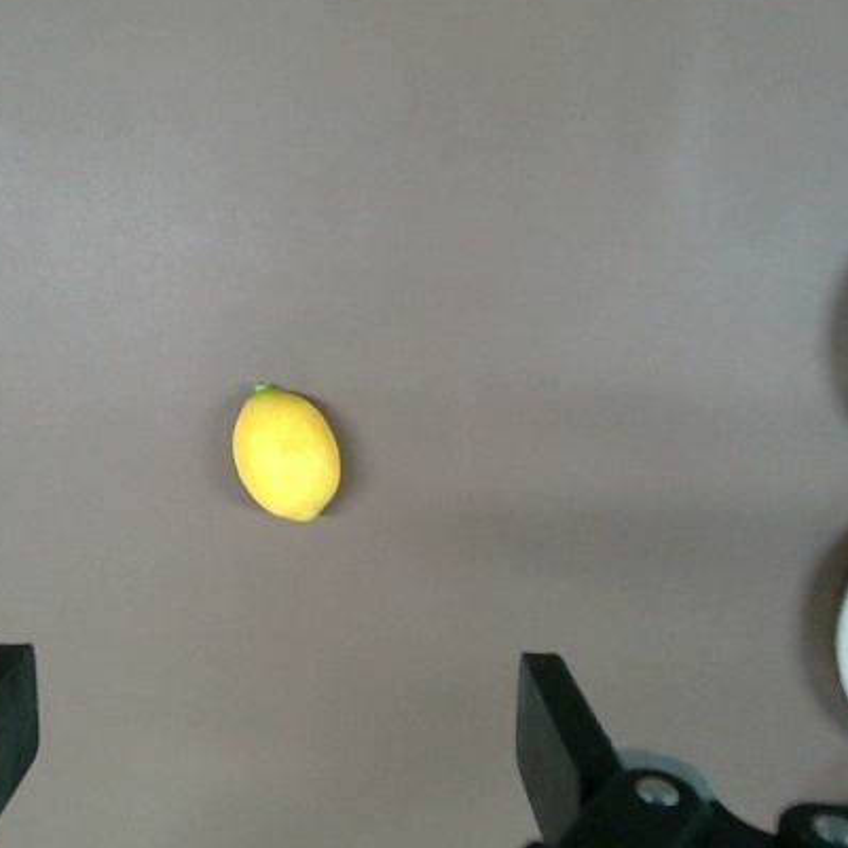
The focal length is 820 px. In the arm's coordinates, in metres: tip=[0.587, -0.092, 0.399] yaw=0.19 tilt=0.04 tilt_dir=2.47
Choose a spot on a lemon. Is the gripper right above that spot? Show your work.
Lemon: at (288, 459)
Spot straight below the gripper: (332, 448)
Gap right in the picture ≈ -0.027 m
Gap up in the picture ≈ -0.006 m
Picture right, in the arm's axes = (cos(yaw), sin(yaw)) = (cos(0.19), sin(0.19)) = (0.982, 0.189)
Picture up, in the arm's axes = (-sin(yaw), cos(yaw)) = (-0.189, 0.982)
Move = gap right × picture right + gap up × picture up = -0.027 × (0.982, 0.189) + (-0.006) × (-0.189, 0.982) = (-0.025, -0.011) m
Goal = tip + move = (0.587, -0.092) + (-0.025, -0.011) = (0.562, -0.103) m
Distance to move = √((-0.025)² + (-0.011)²) = 0.027 m
Lined up (within 0.02 m)? 0.027 ≥ 0.02, so no
